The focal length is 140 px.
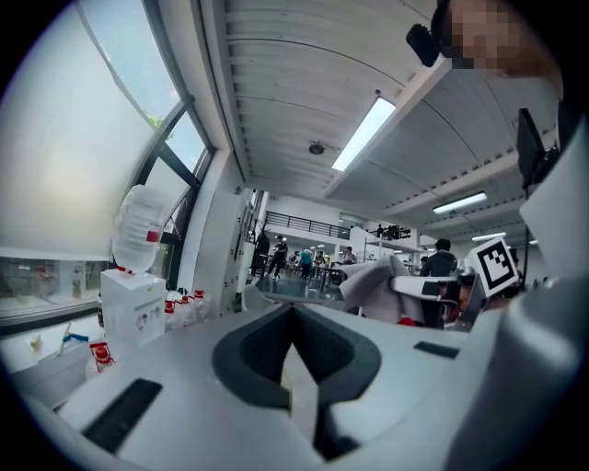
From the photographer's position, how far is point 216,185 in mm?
1759

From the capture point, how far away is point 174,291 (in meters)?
1.410

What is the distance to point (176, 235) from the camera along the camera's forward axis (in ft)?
4.778

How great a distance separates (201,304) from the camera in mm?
1355

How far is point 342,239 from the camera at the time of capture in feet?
12.842

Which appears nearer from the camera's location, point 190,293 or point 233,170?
point 190,293

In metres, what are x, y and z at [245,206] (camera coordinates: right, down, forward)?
(-0.716, -0.457, 2.021)

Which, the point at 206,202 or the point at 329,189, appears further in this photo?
the point at 329,189

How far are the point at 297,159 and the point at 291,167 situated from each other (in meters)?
0.301

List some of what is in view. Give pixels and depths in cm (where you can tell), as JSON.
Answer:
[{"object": "cloth", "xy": [372, 285], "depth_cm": 20.0}, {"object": "water cooler", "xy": [132, 311]}]

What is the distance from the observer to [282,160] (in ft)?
7.946

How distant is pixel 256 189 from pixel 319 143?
1909 mm

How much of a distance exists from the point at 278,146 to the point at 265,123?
476 millimetres

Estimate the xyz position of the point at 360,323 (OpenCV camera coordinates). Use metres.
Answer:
(0.040, 0.051, 0.069)

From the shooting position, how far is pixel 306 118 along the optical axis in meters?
1.466

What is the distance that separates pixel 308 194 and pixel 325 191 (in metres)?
0.387

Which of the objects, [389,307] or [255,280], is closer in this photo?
[389,307]

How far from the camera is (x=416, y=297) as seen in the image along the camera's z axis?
16.2 centimetres
